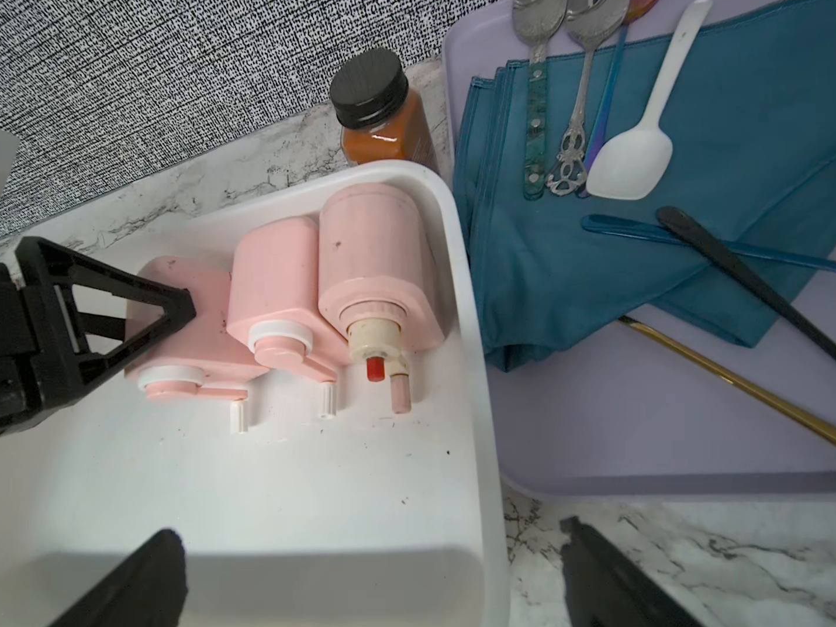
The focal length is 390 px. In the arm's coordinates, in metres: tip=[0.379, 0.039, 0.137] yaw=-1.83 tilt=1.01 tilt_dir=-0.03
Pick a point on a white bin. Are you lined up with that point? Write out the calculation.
White bin: pixel (336, 521)
Going straight down, the gripper lands at: (458, 561)
Error right in the picture ≈ -0.069 m
Error up in the picture ≈ 0.020 m
Picture right, in the arm's axes = (cos(yaw), sin(yaw)) = (cos(-1.83), sin(-1.83)) = (-0.256, -0.967)
Picture up, in the arm's axes = (-sin(yaw), cos(yaw)) = (0.967, -0.256)
Move = error right × picture right + error up × picture up = -0.069 × (-0.256, -0.967) + 0.020 × (0.967, -0.256) = (0.037, 0.062) m
New position = tip + move = (0.379, 0.039) + (0.037, 0.062) = (0.416, 0.101) m
Distance to move = √(0.037² + 0.062²) = 0.072 m
Lined up (within 0.02 m)? 0.072 ≥ 0.02, so no
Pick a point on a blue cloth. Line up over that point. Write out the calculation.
Blue cloth: pixel (800, 106)
Going straight down, the gripper lands at: (458, 561)
Error right in the picture ≈ 0.214 m
Error up in the picture ≈ 0.208 m
Picture right, in the arm's axes = (cos(yaw), sin(yaw)) = (cos(-1.83), sin(-1.83)) = (-0.256, -0.967)
Picture up, in the arm's axes = (-sin(yaw), cos(yaw)) = (0.967, -0.256)
Move = error right × picture right + error up × picture up = 0.214 × (-0.256, -0.967) + 0.208 × (0.967, -0.256) = (0.146, -0.260) m
New position = tip + move = (0.379, 0.039) + (0.146, -0.260) = (0.525, -0.221) m
Distance to move = √(0.146² + (-0.260)²) = 0.298 m
Lined up before moving (within 0.02 m)? 0.298 ≥ 0.02, so no
